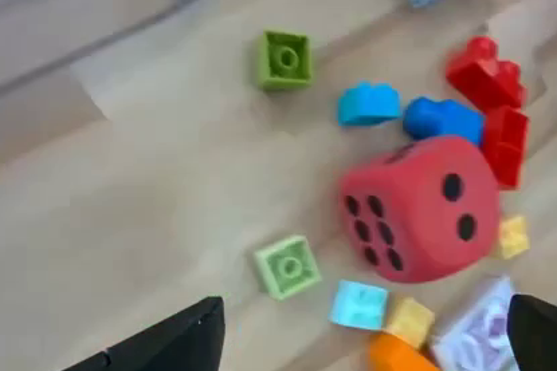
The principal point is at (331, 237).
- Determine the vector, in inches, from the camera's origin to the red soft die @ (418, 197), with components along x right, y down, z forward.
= (2.0, -0.9, 10.1)
